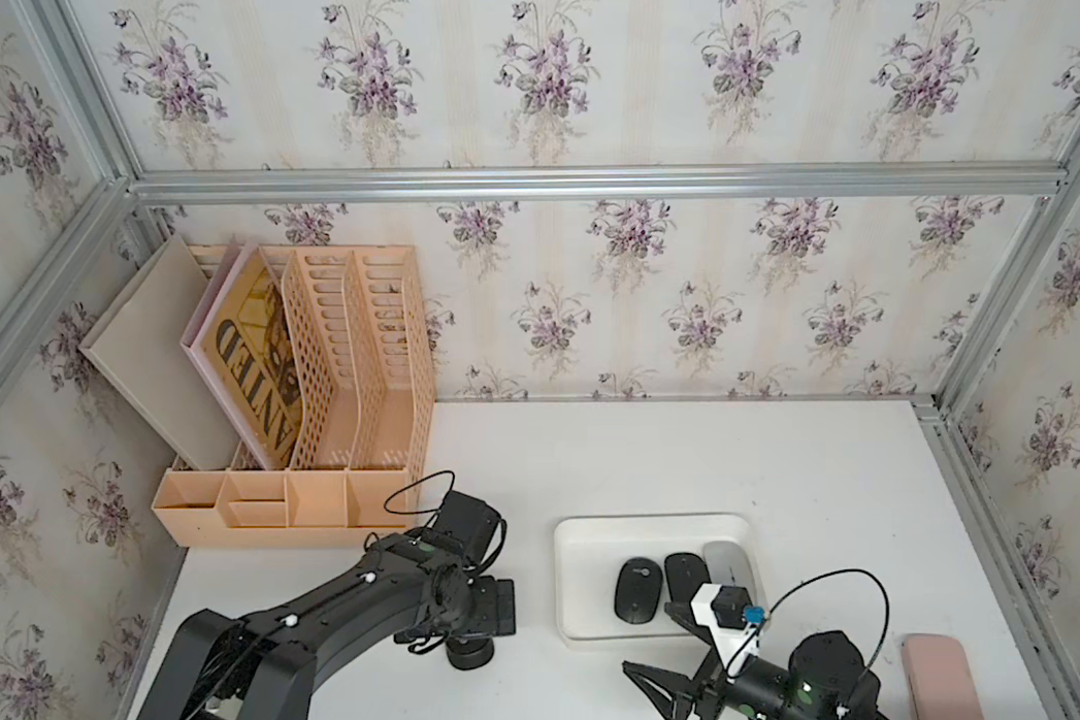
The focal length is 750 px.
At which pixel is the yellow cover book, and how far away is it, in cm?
(246, 346), 96.6 cm
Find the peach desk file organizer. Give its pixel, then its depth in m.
(287, 393), 1.066 m
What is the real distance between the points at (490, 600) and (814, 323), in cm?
69.0
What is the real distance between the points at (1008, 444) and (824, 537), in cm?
33.9
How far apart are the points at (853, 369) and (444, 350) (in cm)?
66.8
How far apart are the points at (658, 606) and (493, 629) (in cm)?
24.3
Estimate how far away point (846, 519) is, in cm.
108.6
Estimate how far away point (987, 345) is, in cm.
117.1
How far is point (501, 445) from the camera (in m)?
1.177
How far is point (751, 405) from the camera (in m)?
1.260
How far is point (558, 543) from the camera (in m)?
1.028
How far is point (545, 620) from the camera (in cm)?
98.4
